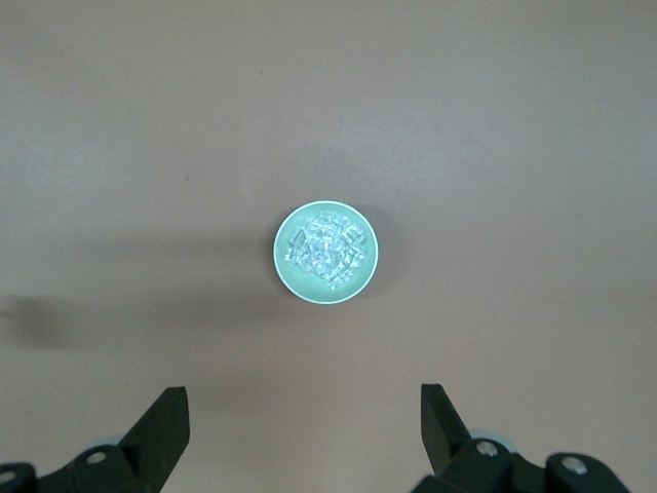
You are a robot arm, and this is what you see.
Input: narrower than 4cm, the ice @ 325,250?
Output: no
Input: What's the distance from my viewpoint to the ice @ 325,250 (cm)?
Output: Depth: 53.9cm.
